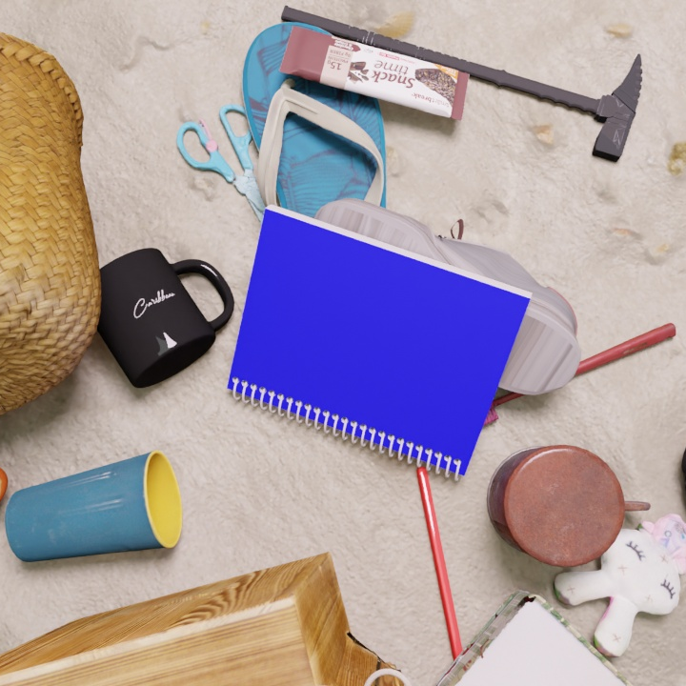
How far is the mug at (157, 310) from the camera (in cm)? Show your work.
Edge pixels: (153, 248), (153, 385)
Actual span across the view ≈ 11.4 cm
Span in pixels = 385 - 248 = 137 px
Focal length ≈ 870 px
Distance from the camera = focal length × actual span / span in pixels = 870 × 11.4 / 137 = 72.4 cm
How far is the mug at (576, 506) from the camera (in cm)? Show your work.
Edge pixels: (507, 458), (604, 552)
Actual span across the view ≈ 10.4 cm
Span in pixels = √((604 - 507)² + (552 - 458)²) = 135 px
Distance from the camera = focal length × actual span / span in pixels = 870 × 10.4 / 135 = 67.0 cm
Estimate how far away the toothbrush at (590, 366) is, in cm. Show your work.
Edge pixels: (488, 414), (675, 325)
Actual span across the view ≈ 17.2 cm
Span in pixels = √((675 - 488)² + (414 - 325)²) = 207 px
Distance from the camera = focal length × actual span / span in pixels = 870 × 17.2 / 207 = 72.3 cm
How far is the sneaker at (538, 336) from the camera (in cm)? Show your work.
Edge pixels: (346, 198), (555, 389)
Actual span across the view ≈ 22.9 cm
Span in pixels = √((555 - 346)² + (389 - 198)²) = 283 px
Distance from the camera = focal length × actual span / span in pixels = 870 × 22.9 / 283 = 70.4 cm
